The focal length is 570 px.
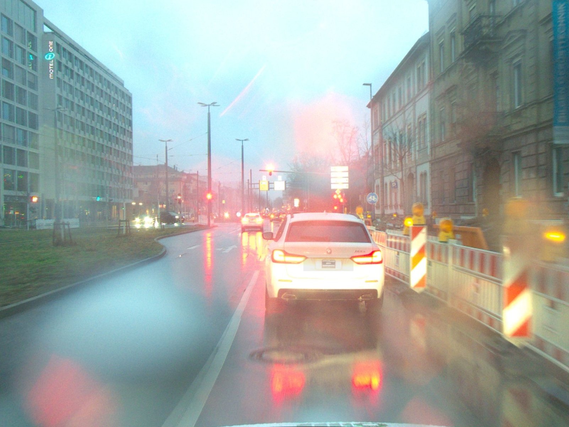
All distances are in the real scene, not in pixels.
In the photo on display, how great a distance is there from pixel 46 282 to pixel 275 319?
263 inches

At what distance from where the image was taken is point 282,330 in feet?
24.9

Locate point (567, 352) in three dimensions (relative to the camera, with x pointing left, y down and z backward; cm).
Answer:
(-261, 122, -518)

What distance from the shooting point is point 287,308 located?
7.69 meters

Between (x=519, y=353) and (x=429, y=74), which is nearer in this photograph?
(x=519, y=353)

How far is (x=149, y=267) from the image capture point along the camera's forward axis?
51.1 ft

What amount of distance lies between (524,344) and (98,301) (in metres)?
7.21

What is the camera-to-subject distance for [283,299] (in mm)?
7704

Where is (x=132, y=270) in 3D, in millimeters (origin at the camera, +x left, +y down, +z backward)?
(3730, 1325, -14334)

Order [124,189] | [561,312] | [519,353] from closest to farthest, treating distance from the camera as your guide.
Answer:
[561,312], [519,353], [124,189]

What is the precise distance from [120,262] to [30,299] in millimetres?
6840

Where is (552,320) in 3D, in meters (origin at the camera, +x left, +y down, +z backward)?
(-2.65, 1.01, -5.56)

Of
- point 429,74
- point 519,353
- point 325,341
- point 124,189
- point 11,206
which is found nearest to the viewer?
point 519,353

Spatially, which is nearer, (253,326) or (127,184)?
(253,326)

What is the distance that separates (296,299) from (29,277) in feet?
27.4

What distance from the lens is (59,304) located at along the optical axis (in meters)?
9.87

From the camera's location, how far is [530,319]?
19.0 feet

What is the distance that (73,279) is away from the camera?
490 inches

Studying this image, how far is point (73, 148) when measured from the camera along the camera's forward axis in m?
27.7

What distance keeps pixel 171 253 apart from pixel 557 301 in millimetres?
17035

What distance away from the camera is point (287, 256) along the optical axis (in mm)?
7774

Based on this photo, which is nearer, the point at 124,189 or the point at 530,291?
the point at 530,291

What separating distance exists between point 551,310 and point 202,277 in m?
4.15
